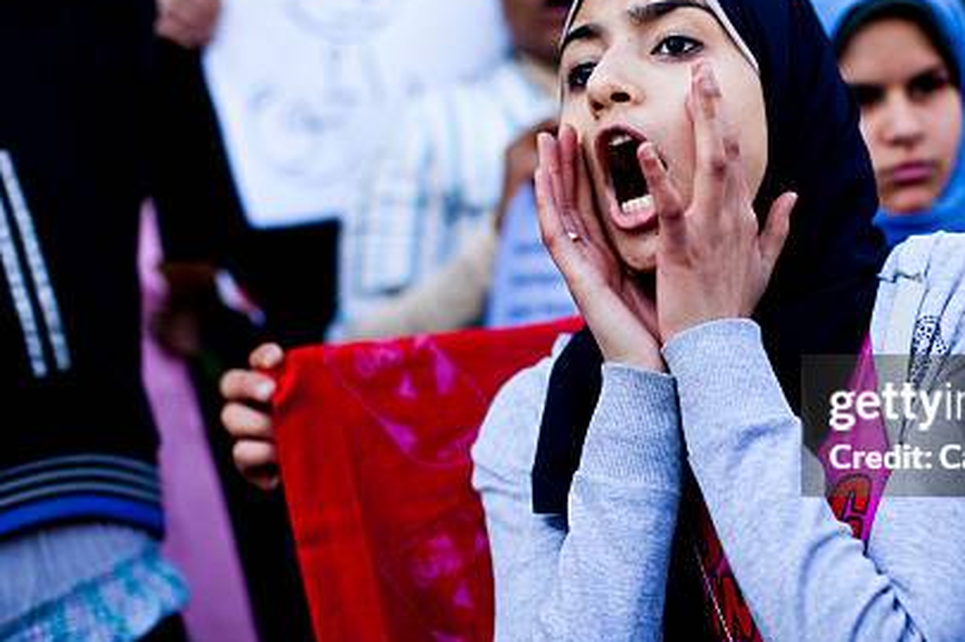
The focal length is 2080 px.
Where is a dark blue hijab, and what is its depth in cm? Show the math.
Location: (795, 162)
Endpoints: (566, 510), (804, 1)
Span in the image = √((804 − 566)² + (510 − 1)²) = 562 px
Actual span ≈ 36.1 cm
Depth = focal length × actual span / span in the image = 2080 × 36.1 / 562 = 133.6 cm
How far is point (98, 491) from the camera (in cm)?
148.0
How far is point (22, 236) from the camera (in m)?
1.473
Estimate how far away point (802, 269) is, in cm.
132.5
